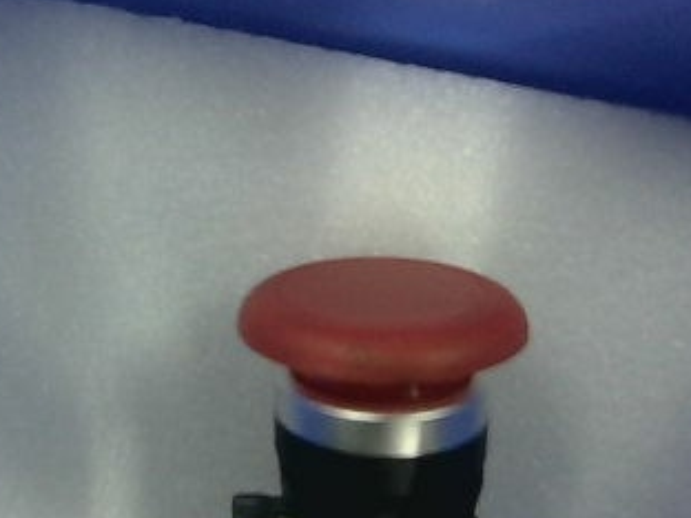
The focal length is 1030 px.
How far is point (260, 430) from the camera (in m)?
0.167
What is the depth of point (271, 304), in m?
0.136
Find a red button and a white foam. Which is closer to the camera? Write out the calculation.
Red button: at (370, 330), depth: about 12.9 cm
White foam: at (85, 175), depth: about 16.0 cm
Comparison: 12.9 < 16.0
Closer to the camera: red button
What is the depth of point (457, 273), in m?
0.148
